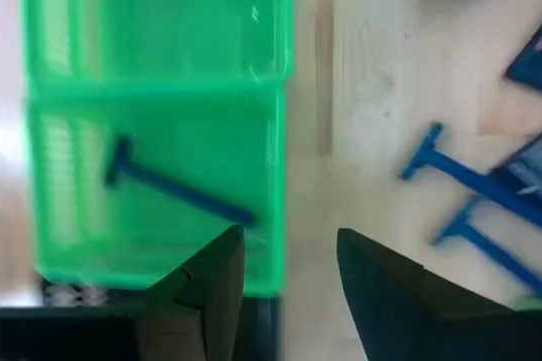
In this picture, the green bin near (155, 186) is left of the gripper or right? Use a full sentence. The lateral correction needed for the green bin near (155, 186) is to the left.
